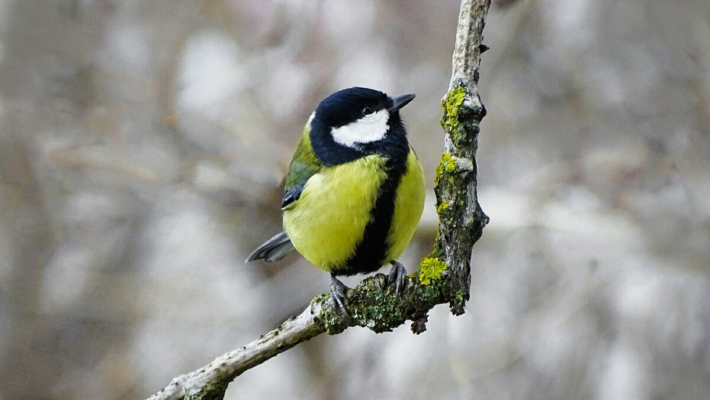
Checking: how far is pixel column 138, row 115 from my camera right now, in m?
approximately 0.488 meters

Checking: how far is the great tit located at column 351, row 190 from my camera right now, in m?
approximately 0.349 meters

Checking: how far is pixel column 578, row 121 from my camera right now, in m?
approximately 0.464 meters

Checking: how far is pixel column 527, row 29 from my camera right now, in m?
approximately 0.468 meters

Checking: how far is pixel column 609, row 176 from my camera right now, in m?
approximately 0.454 meters

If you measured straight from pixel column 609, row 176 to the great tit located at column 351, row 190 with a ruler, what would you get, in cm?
approximately 16.1 centimeters

